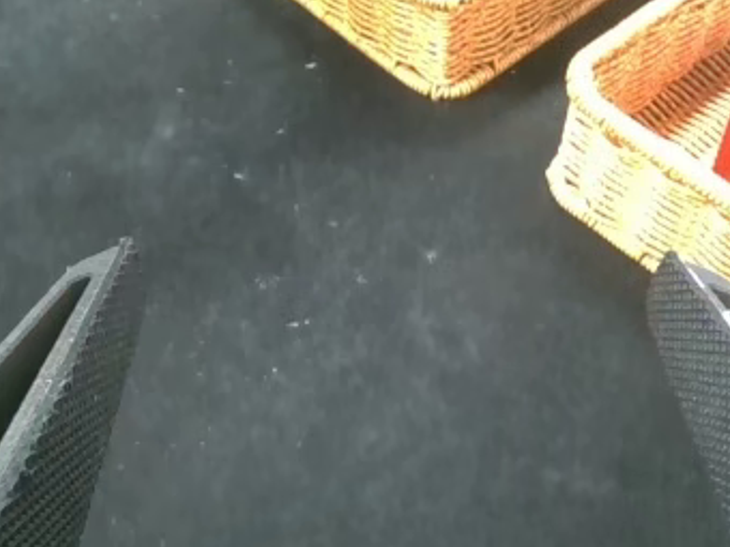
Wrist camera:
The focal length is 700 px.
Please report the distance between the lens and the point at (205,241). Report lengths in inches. Estimated at 14.3 in.
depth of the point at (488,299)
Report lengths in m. I'd say 0.325 m.
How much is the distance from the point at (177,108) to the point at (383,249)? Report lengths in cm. That's roughly 16.5 cm.
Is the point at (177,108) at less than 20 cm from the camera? No.
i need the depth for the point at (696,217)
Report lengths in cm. About 28.4 cm.
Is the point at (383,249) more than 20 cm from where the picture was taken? Yes.
